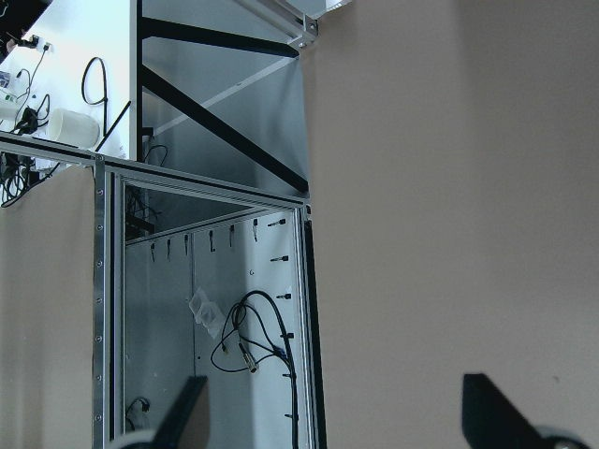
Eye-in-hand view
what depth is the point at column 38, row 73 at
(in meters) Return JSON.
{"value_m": 1.220}

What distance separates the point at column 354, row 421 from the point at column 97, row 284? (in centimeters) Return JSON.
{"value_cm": 55.9}

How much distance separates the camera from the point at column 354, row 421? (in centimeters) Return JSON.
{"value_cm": 49.7}

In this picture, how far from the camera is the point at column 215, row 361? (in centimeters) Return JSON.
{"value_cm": 130.4}

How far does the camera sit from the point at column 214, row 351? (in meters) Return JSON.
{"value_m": 1.311}

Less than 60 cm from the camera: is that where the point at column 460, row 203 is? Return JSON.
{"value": true}

